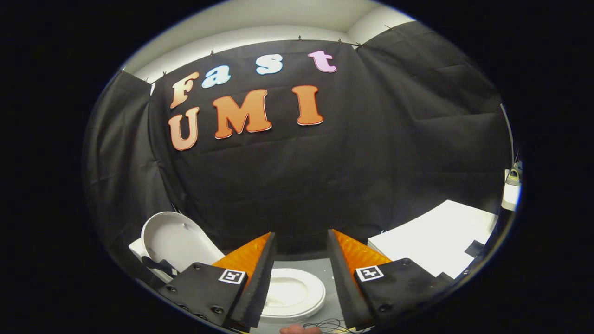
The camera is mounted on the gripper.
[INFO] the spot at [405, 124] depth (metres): 0.861
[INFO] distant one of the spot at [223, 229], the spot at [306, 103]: spot at [223, 229]
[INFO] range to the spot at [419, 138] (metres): 0.833
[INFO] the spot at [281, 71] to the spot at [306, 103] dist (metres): 0.347
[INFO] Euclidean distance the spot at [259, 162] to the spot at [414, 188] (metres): 1.181
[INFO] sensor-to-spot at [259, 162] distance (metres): 0.934
